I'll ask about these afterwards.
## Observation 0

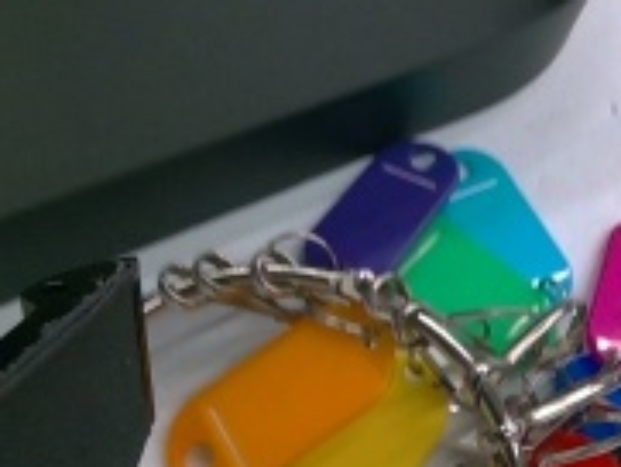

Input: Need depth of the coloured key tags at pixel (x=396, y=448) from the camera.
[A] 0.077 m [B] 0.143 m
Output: [B]
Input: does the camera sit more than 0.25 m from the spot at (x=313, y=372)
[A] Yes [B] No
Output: [B]
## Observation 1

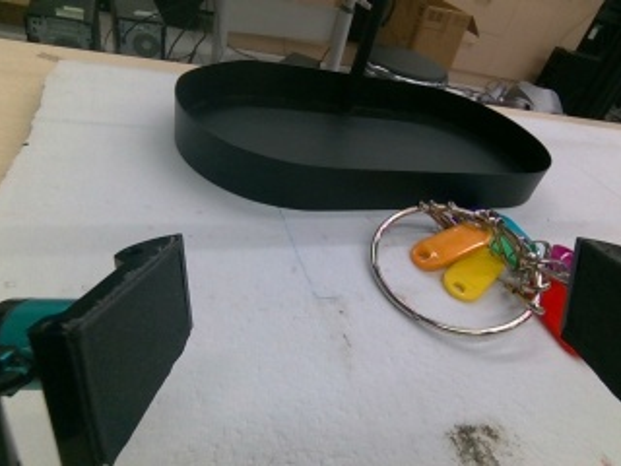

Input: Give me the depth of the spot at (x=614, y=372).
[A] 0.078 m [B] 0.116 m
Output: [A]
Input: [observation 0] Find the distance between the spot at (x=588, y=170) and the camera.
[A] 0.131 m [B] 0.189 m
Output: [B]
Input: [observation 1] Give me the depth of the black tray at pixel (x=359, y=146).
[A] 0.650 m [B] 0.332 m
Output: [B]
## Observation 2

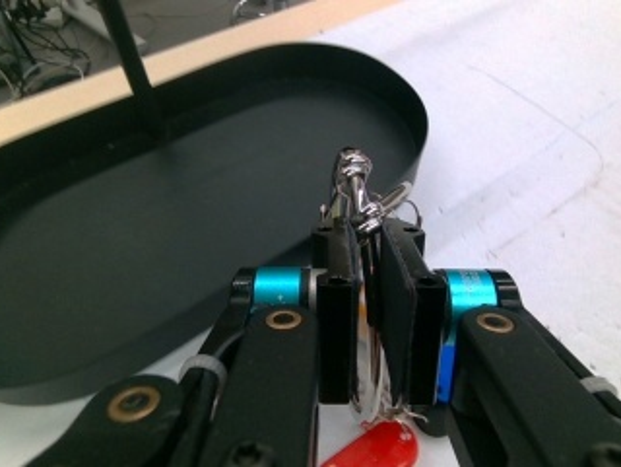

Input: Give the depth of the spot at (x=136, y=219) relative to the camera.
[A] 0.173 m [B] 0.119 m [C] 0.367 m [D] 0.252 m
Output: [D]
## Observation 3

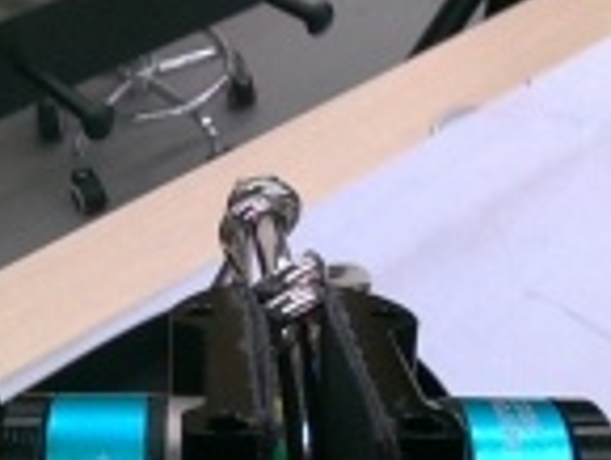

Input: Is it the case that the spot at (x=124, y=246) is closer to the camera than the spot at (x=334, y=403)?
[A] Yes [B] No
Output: [B]
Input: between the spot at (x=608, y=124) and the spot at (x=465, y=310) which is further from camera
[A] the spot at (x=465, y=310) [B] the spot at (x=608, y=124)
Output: [B]
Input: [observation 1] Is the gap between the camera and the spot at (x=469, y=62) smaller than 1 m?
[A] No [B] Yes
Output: [A]
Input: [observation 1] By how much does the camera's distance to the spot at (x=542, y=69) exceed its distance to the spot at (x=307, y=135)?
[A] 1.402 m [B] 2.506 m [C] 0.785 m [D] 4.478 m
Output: [B]
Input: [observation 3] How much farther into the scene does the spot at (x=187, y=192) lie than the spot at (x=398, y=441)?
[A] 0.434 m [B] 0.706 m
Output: [A]
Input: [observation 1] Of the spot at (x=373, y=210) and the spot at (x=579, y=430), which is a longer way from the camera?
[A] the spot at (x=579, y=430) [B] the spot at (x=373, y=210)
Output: [B]
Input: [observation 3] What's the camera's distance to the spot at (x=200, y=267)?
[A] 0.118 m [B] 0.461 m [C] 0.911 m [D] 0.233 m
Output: [B]
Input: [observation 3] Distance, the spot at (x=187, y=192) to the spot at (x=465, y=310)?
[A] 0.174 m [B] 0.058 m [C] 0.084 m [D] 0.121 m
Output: [A]
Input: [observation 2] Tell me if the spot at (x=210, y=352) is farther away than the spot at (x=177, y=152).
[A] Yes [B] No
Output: [B]
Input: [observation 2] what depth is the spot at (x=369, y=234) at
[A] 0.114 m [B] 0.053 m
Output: [A]
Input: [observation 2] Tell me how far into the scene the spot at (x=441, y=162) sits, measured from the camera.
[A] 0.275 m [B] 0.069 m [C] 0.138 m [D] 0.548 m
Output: [A]
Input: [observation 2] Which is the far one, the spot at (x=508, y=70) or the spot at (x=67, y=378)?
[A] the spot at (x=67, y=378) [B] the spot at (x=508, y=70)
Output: [B]
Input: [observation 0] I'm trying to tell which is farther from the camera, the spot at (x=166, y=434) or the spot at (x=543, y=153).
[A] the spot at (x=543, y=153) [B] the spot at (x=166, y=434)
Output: [A]
